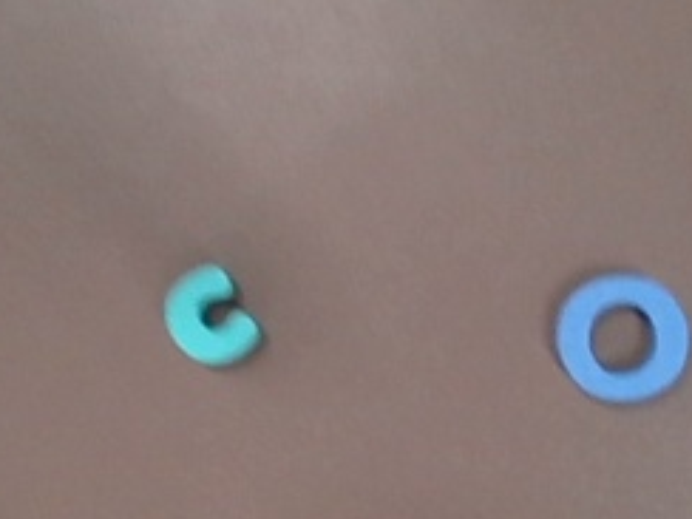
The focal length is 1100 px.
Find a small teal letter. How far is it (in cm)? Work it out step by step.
Position in the image: (211, 316)
Edge pixels: (184, 276), (234, 365)
Size in the image = √((234 - 184)² + (365 - 276)²) = 102 px
True size ≈ 2.8 cm
Depth = focal length × true size / size in the image = 1100 × 2.8 / 102 = 30.2 cm
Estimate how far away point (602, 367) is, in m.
0.285
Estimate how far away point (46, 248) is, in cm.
31.0
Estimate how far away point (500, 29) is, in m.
0.290
